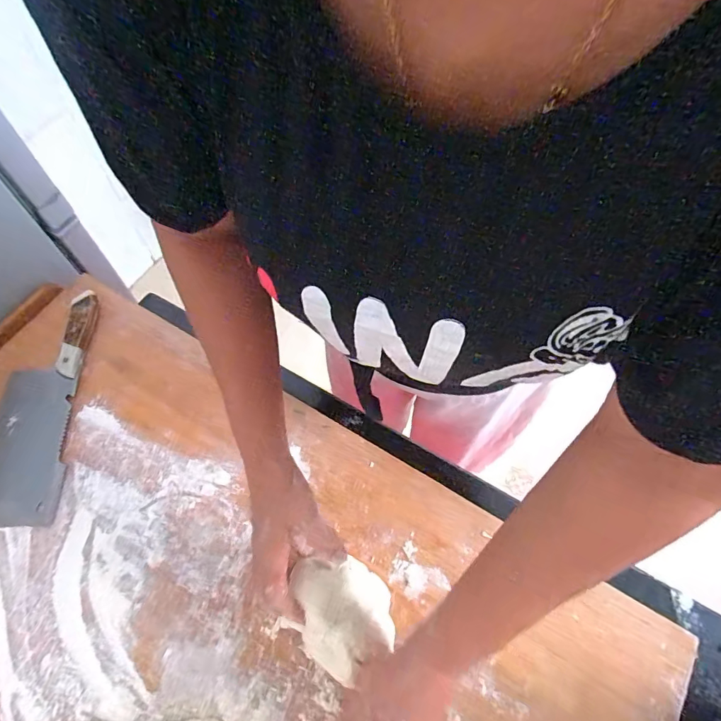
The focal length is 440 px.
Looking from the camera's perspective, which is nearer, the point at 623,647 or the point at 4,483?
the point at 623,647

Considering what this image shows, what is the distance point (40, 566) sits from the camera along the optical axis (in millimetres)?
450

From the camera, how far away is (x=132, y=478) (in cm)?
49.6

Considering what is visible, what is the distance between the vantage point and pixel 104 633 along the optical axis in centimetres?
41.9

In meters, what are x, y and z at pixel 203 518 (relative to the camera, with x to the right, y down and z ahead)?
(-0.178, 0.178, 0.474)

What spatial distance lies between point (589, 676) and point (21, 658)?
56.6 centimetres

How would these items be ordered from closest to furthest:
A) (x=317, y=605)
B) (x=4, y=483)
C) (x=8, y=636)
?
(x=317, y=605) < (x=8, y=636) < (x=4, y=483)

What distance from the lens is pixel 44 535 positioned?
465mm

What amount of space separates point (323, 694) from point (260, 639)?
0.260 ft

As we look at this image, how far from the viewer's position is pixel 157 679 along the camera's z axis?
399mm

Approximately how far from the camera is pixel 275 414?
1.299ft

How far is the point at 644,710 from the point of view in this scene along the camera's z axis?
15.82 inches

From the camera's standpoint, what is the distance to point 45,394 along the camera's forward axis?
1.765 ft

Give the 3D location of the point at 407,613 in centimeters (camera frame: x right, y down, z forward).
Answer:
(4.7, 26.0, 43.3)

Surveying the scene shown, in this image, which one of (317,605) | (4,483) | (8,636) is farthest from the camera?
(4,483)

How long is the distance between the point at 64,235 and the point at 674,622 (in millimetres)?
967

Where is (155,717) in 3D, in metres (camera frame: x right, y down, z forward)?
(-0.197, 0.341, 0.384)

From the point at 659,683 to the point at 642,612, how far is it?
2.50 inches

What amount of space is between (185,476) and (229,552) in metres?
0.104

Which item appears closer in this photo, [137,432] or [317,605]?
[317,605]

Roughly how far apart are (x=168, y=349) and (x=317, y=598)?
382 millimetres

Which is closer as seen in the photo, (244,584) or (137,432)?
(244,584)

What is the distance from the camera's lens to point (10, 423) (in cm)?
52.6
